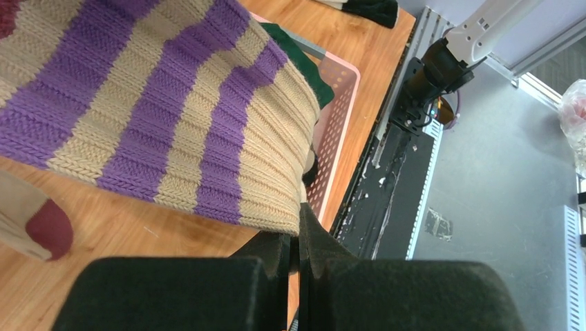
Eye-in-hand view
quick depth q: does the pink slotted basket near [338, 72] need to go farther from the cam or closer to the cam to get to the sock near [35, 225]?

closer

Which side of the pink slotted basket near [338, 72] are the gripper jaws on in the image, right or left?

left

Relative to the gripper, is the sock near [35, 225] on the right?

Nope.

